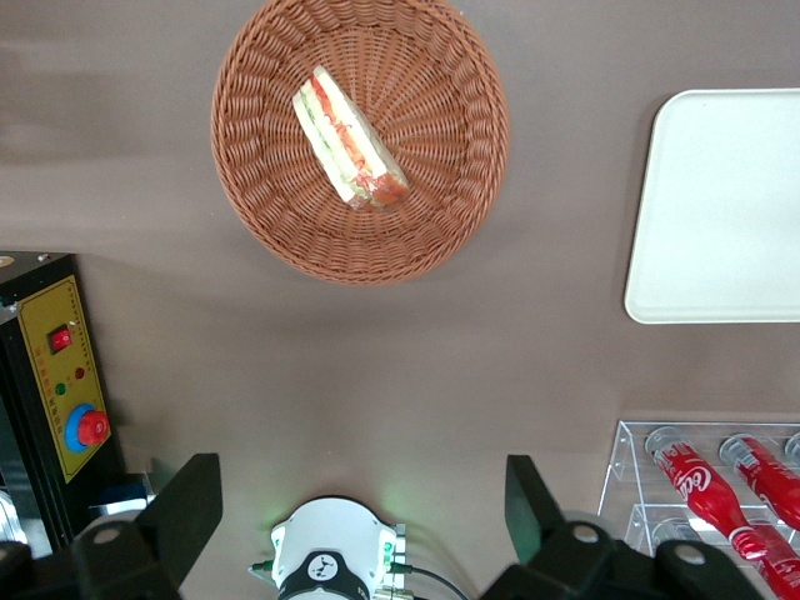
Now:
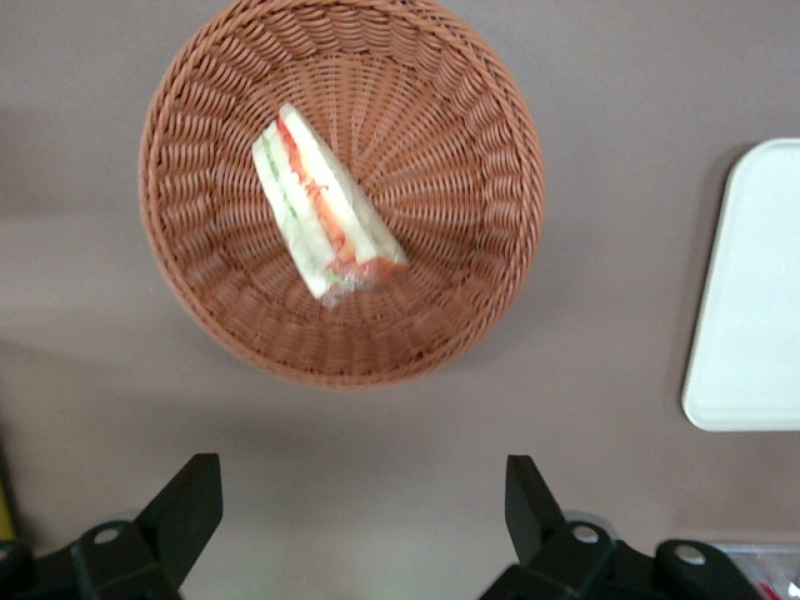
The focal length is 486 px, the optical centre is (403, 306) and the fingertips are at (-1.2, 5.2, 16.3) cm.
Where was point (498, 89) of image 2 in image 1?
[473, 53]
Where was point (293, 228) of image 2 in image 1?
[326, 155]
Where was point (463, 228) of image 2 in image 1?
[450, 161]
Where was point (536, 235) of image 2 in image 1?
[504, 164]
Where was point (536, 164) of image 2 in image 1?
[503, 109]
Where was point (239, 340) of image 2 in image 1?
[283, 247]
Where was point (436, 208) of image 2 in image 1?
[430, 146]
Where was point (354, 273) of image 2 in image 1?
[372, 187]
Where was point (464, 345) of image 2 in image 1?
[451, 249]
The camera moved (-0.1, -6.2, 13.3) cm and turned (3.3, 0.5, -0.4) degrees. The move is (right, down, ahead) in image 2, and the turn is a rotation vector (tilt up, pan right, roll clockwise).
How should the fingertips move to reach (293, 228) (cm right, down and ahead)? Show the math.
In image 1: (326, 155)
Lens distortion: small
With the camera's turn undone = (326, 155) rotated by (-3.3, -0.5, 0.4) degrees = (324, 184)
Parallax in y = 184 - 228 = -44 px
Pixels from centre = 184 - 306 = -122 px
Depth = (focal length · move down - pixels from centre · move ahead) / parallax = (486 · (-6.2) - (-122) · 13.3) / (-44) = (-3013.2 - (-1622.6)) / (-44) = -1390.6 / (-44) = 31.6 cm
Right of the camera = (x - centre x) · depth / focal length = (293 - 403) · 31.6 / 486 = -7.2 cm
Down from the camera = (y - centre y) · depth / focal length = (228 - 306) · 31.6 / 486 = -5.1 cm
Offset = (right, down, depth) - fingertips = (-7.2, -5.1, 31.6) - (-1.2, 5.2, 16.3) = (-6.0, -10.3, 15.3) cm
Between the fingers? no
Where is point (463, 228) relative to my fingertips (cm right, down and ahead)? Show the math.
In image 1: (450, 161)
Lens distortion: small
With the camera's turn undone = (450, 161) rotated by (-3.3, -0.5, 0.4) degrees = (446, 191)
Parallax in y = 191 - 228 = -37 px
Pixels from centre = 191 - 306 = -115 px
Depth = (focal length · move down - pixels from centre · move ahead) / parallax = (486 · (-6.2) - (-115) · 13.3) / (-37) = (-3013.2 - (-1529.5)) / (-37) = -1483.7 / (-37) = 40.1 cm
Right of the camera = (x - centre x) · depth / focal length = (463 - 403) · 40.1 / 486 = 5.0 cm
Down from the camera = (y - centre y) · depth / focal length = (228 - 306) · 40.1 / 486 = -6.4 cm
Offset = (right, down, depth) - fingertips = (5.0, -6.4, 40.1) - (-1.2, 5.2, 16.3) = (6.2, -11.6, 23.8) cm
Between the fingers? no
